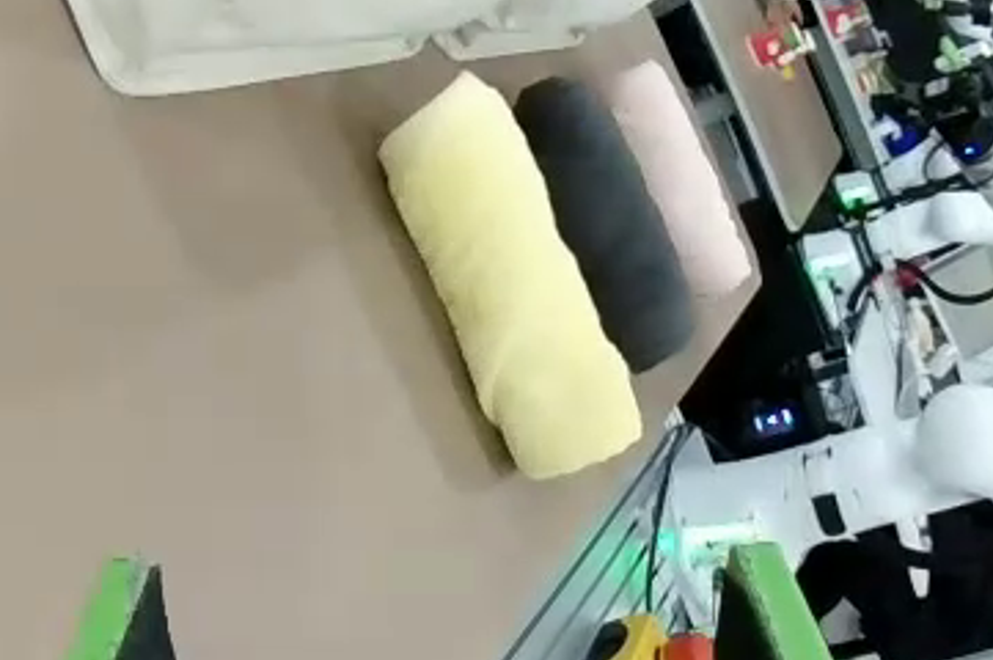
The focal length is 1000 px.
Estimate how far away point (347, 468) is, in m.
0.45
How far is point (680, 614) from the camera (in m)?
1.00
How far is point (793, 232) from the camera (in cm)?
193.3
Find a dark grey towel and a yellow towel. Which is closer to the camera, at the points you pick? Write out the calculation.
Dark grey towel: at (612, 224), depth ≈ 65.9 cm
Yellow towel: at (466, 182), depth ≈ 52.4 cm
Compare the depths: 52.4 < 65.9
Closer: yellow towel
